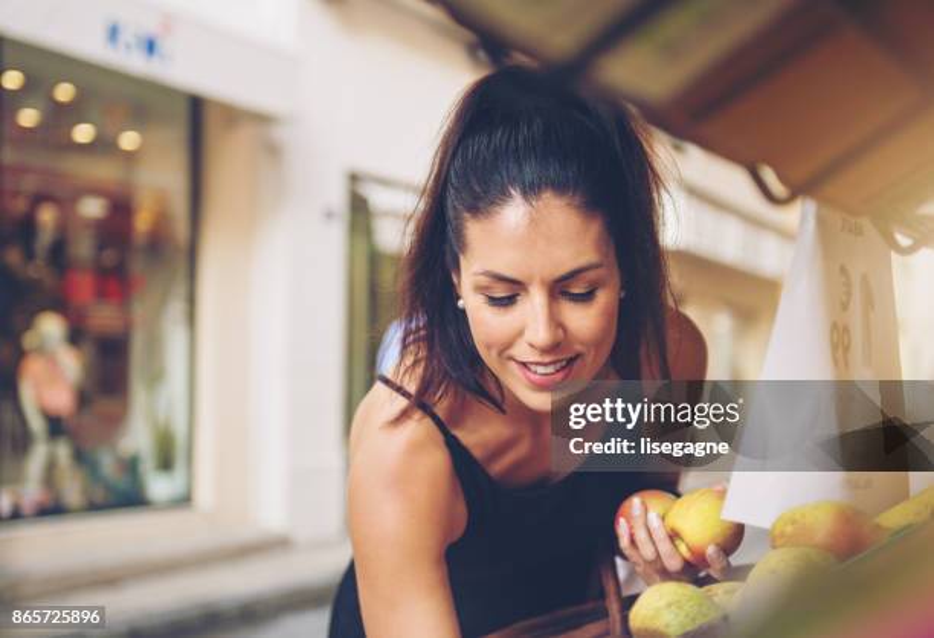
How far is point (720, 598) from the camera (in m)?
1.236
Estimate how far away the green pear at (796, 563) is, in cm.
122.9
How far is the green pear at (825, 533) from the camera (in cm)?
127.9
